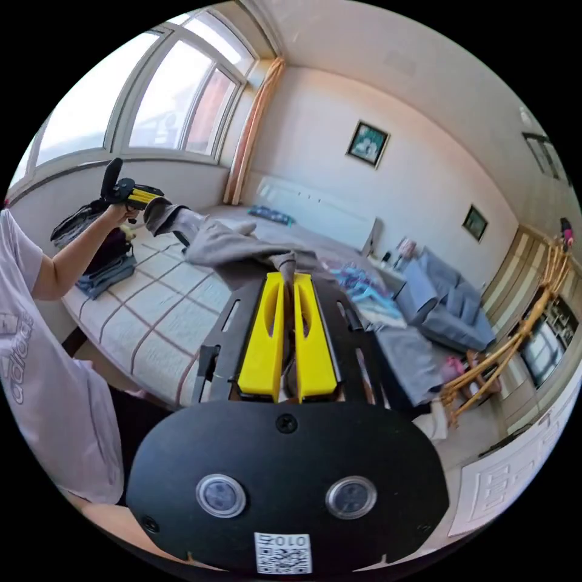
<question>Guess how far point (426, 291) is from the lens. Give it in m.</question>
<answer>About 1.541 m</answer>
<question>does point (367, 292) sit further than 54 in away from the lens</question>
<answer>No</answer>
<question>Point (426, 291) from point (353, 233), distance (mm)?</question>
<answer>About 1171 mm</answer>
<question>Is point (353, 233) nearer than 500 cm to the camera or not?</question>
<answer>Yes</answer>
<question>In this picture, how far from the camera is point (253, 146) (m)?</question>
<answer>About 1.543 m</answer>
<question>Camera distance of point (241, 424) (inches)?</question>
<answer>About 1.7 in</answer>
